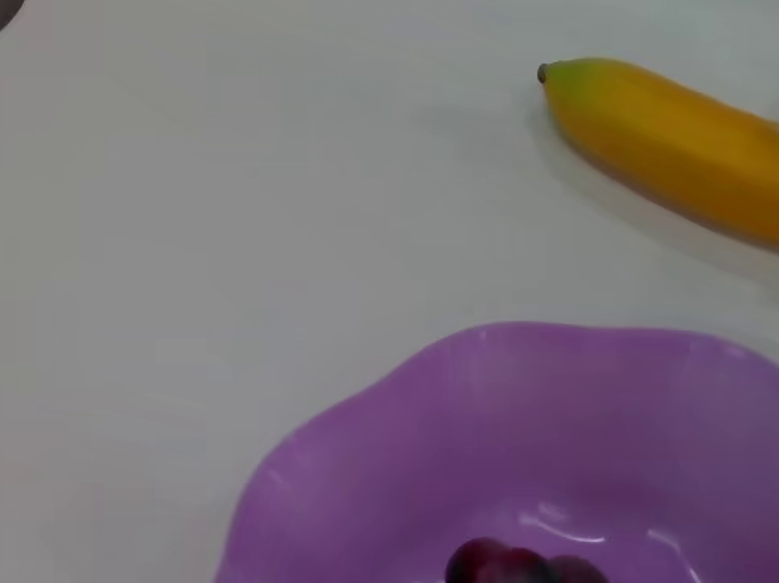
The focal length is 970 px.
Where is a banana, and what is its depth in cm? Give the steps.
Pixel: (727, 158)
Edges: (711, 225), (743, 112)
Size in the image = sqrt((743 - 711)**2 + (225 - 112)**2) = 117 px
Physical size ~ 4.2 cm
Distance from the camera = focal length * physical size / size in the image = 970 * 4.2 / 117 = 34.8 cm
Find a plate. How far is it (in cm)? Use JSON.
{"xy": [377, 445], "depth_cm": 29.0}
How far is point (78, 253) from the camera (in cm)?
41.4
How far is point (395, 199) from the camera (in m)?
0.40
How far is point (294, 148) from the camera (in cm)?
42.5
